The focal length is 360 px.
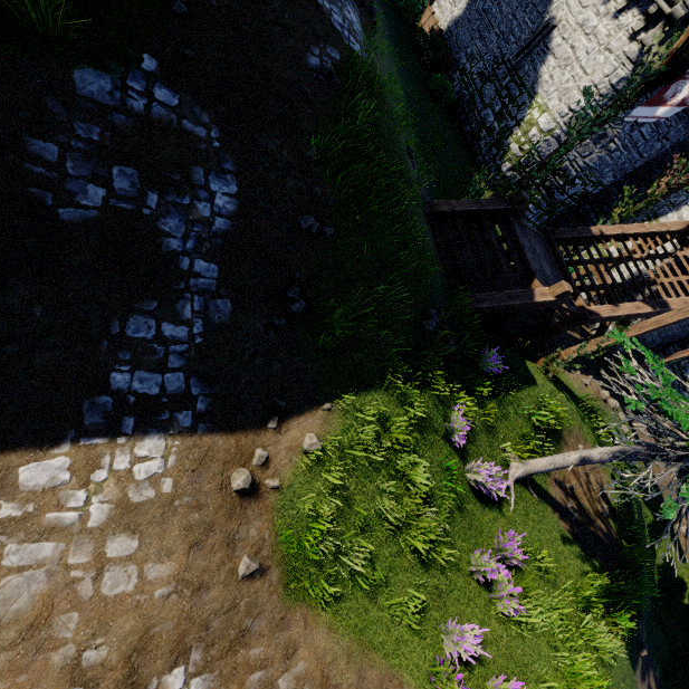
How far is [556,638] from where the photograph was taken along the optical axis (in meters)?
6.85

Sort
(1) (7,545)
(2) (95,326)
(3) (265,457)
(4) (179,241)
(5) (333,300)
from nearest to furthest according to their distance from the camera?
(1) (7,545) → (2) (95,326) → (4) (179,241) → (3) (265,457) → (5) (333,300)

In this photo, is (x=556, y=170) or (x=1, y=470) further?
(x=556, y=170)

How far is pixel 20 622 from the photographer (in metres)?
3.34

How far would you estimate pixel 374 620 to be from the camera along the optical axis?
18.0 ft

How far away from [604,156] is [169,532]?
21.3 meters

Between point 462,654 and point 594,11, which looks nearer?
point 462,654

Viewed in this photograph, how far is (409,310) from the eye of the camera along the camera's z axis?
21.0 ft

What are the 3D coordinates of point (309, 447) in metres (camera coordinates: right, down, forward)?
(-0.52, 1.54, 5.37)

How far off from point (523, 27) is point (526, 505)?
74.0 ft

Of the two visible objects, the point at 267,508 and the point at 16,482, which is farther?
the point at 267,508

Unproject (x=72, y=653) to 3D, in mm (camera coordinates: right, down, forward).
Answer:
(-2637, 2990, 3472)

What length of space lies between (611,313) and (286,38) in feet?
37.1

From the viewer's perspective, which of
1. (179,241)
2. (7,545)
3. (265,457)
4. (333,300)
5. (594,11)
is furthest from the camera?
(594,11)

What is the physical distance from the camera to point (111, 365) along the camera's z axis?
14.0 ft

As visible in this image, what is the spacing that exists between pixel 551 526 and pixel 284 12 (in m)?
12.2

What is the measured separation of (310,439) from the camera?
213 inches

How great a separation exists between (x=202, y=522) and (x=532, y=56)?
23618 mm

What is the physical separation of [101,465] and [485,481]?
678 centimetres

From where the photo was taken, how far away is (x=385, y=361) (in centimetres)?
638

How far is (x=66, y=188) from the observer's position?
4.16 m

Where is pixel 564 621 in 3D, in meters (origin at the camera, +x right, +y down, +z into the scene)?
(4.27, 5.37, 7.07)

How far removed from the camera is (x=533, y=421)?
903 cm
